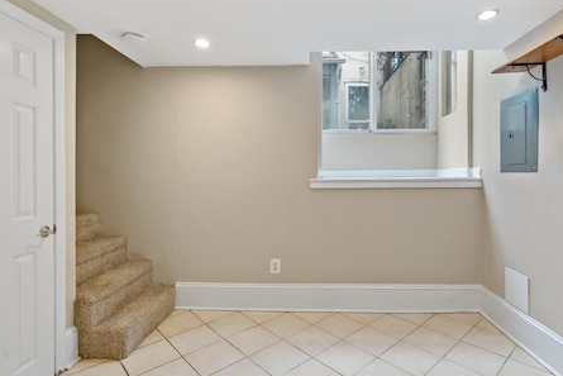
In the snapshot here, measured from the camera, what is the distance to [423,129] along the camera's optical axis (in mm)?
3369

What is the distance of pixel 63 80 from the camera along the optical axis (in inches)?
73.6

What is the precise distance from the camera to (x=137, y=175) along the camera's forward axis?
2766 millimetres

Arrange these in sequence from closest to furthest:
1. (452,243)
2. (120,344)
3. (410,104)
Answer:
1. (120,344)
2. (452,243)
3. (410,104)

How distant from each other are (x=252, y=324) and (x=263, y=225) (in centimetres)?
79

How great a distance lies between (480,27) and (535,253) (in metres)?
1.51

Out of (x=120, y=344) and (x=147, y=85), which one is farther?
(x=147, y=85)

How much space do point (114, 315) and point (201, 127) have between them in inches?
62.0

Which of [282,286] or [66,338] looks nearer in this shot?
[66,338]

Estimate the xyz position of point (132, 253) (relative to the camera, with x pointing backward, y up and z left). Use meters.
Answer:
(-2.80, -0.57, 1.32)

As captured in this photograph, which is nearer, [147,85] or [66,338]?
[66,338]

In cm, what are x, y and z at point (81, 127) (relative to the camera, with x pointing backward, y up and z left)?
(-275, 56, 177)

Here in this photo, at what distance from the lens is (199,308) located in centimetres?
278

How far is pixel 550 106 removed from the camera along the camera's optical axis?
176 centimetres

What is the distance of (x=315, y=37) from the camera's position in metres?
2.02

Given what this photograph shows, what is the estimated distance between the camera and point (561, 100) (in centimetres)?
168

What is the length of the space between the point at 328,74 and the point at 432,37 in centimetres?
158

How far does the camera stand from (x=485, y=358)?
77.7 inches

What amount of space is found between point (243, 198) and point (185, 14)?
4.90ft

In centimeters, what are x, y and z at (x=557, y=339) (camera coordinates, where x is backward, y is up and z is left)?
(-179, -89, -163)

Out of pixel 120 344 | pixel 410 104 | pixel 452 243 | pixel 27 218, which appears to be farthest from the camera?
pixel 410 104

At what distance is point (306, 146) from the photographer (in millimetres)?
2658

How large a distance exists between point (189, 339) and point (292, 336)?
750 mm
